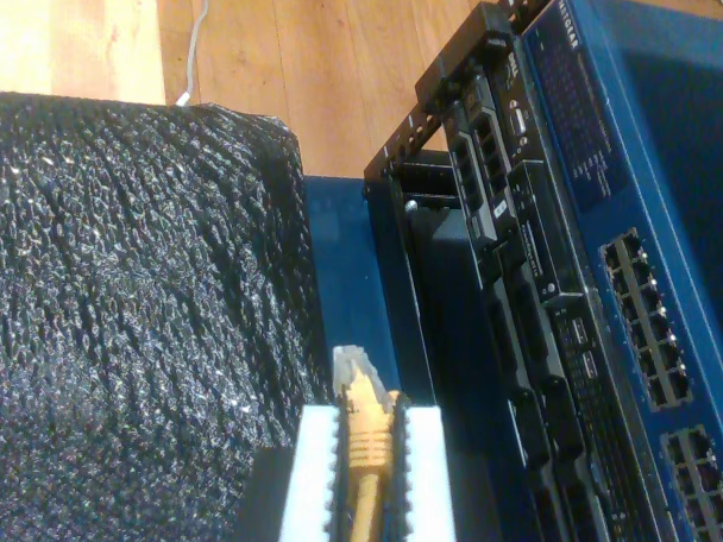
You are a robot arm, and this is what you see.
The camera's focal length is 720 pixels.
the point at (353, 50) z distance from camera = 185.8 centimetres.
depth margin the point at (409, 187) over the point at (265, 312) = 12.6 centimetres.
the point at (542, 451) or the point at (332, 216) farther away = The point at (332, 216).
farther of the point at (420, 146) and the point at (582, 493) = The point at (420, 146).
